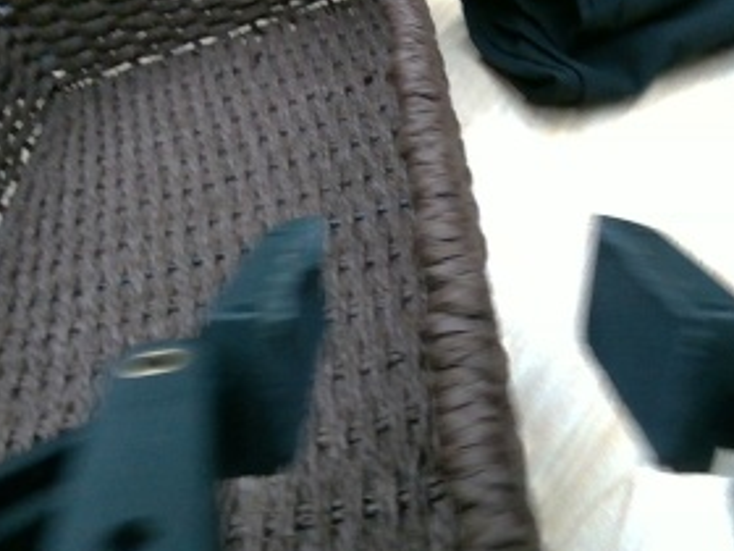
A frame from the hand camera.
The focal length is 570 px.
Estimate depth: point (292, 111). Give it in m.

Its depth is about 0.304 meters.

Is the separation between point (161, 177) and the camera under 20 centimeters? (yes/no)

No

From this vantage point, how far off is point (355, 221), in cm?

The depth is 25.2 centimeters.

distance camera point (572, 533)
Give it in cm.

It's 16.9 centimeters away.

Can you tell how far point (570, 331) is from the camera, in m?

Point (570, 331) sits about 0.208 meters away.

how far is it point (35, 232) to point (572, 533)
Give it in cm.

About 28.3 centimeters, straight-line.

